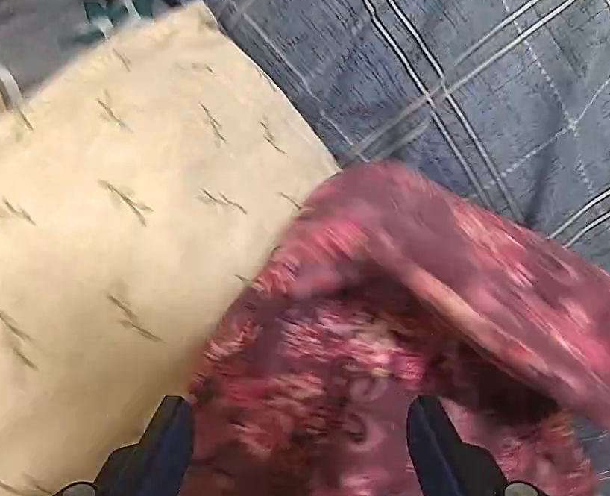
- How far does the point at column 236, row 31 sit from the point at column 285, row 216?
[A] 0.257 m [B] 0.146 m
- [B] 0.146 m
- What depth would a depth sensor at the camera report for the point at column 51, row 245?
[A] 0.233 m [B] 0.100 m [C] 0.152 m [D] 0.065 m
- [C] 0.152 m
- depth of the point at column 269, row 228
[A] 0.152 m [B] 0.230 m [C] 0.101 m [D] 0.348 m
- [B] 0.230 m
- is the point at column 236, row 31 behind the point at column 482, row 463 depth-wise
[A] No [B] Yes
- [B] Yes
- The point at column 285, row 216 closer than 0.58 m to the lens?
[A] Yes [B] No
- [A] Yes
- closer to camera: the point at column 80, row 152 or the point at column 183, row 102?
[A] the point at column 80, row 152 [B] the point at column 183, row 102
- [A] the point at column 80, row 152
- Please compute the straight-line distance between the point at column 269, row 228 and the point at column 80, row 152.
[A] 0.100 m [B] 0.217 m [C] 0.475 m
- [A] 0.100 m
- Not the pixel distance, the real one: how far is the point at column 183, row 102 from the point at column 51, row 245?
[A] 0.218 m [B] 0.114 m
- [B] 0.114 m
